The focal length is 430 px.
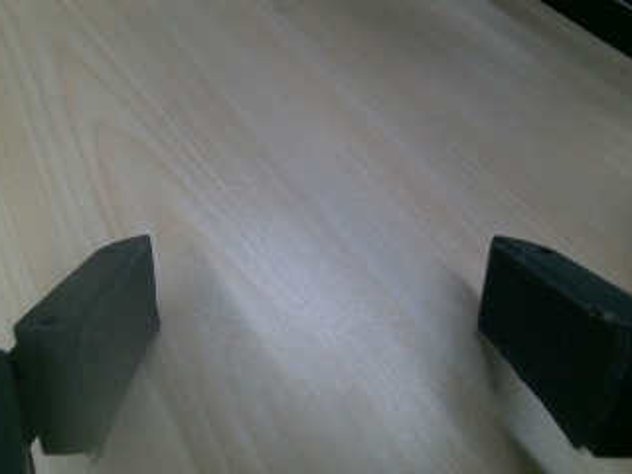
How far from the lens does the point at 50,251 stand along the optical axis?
0.108 meters

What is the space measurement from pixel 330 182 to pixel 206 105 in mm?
49

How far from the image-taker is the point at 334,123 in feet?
0.443

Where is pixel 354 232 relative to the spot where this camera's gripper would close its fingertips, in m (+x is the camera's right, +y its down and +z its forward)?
(0.011, -0.008, 0.004)

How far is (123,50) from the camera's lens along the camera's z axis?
0.147 metres

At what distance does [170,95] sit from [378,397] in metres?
0.111

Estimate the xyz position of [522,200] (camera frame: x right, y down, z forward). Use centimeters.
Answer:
(5.7, -1.0, 12.4)

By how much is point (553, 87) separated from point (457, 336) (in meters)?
0.095

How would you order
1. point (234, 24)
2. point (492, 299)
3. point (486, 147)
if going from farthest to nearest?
point (234, 24) > point (486, 147) > point (492, 299)

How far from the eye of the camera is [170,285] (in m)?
0.106

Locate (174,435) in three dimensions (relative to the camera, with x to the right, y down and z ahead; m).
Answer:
(-0.030, 0.043, 0.089)

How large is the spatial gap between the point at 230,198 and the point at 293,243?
0.075 feet

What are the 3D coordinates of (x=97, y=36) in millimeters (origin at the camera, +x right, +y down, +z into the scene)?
(-80, -74, 150)

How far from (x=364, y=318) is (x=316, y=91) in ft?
0.254

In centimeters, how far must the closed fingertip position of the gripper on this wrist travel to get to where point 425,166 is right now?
4.5

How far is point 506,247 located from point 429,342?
3.1 cm

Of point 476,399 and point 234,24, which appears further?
point 234,24

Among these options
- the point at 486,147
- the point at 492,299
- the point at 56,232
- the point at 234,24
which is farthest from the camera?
the point at 234,24

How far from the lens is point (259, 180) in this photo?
123 mm

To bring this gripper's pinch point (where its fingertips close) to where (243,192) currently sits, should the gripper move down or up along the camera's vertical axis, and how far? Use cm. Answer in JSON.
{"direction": "up", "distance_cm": 1.9}

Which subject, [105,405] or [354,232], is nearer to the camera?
[105,405]

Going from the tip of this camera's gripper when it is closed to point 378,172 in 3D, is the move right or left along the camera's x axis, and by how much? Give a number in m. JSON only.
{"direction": "right", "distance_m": 0.019}

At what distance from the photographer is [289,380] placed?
0.318 feet

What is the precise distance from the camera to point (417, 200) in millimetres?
122

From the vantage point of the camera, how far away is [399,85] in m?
0.144

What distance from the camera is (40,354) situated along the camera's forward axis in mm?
54

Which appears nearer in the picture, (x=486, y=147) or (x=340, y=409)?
(x=340, y=409)
